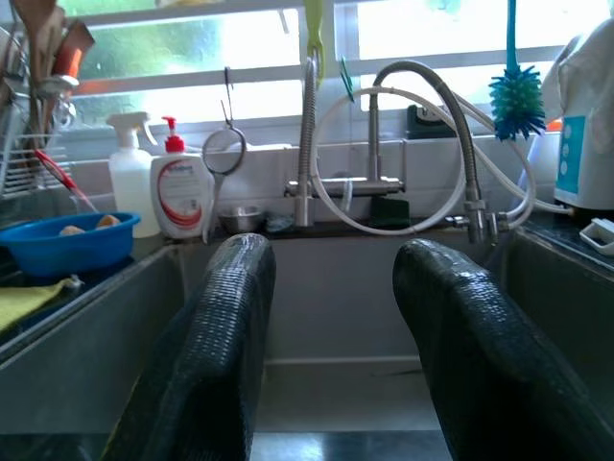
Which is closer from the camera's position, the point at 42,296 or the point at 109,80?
the point at 42,296

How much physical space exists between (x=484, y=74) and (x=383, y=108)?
172 millimetres

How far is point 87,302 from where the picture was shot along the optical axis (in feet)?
1.35

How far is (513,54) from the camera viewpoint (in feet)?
1.58

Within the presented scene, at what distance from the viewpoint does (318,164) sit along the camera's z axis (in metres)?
0.64

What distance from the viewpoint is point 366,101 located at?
2.169 ft

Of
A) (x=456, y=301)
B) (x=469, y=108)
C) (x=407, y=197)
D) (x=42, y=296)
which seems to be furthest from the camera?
(x=407, y=197)

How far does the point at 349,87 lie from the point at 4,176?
512 mm

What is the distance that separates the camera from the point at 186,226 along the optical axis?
62.0 centimetres

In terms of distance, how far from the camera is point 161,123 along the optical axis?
62.4 centimetres

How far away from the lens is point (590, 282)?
0.41 metres

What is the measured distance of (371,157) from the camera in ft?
1.94

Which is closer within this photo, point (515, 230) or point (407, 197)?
point (515, 230)

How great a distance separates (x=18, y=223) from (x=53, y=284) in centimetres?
27.7

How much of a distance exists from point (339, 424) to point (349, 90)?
1.578ft

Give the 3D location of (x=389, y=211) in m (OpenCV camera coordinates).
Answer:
(0.135, -0.033, 0.637)

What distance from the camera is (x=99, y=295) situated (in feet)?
1.41

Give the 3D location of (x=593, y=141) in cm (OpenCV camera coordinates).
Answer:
(35.6, -11.3, 47.6)

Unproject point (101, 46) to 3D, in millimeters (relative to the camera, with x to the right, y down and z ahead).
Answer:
(-371, -334, 690)

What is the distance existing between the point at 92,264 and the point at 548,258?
57.3cm

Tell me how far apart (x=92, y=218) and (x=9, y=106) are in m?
0.20

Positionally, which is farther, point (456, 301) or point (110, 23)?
point (110, 23)

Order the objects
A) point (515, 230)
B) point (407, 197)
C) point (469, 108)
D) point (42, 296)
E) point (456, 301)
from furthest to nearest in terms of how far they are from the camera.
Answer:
point (407, 197) > point (515, 230) > point (469, 108) > point (42, 296) > point (456, 301)
